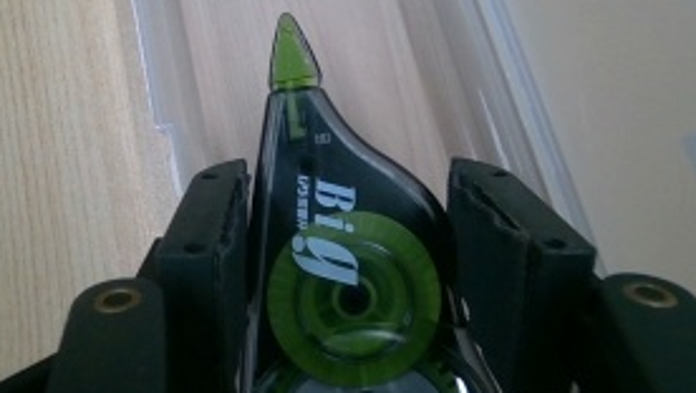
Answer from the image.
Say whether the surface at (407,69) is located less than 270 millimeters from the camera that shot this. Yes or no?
Yes.
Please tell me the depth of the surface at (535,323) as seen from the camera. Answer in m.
It's 0.076 meters away.
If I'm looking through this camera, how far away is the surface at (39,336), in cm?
It's roughly 12.2 centimeters from the lens.
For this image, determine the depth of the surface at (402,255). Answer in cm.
Roughly 8.7 centimeters from the viewpoint.
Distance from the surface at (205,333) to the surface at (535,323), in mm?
~44 millimeters
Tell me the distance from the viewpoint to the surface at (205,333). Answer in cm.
Close to 7.2 centimeters.
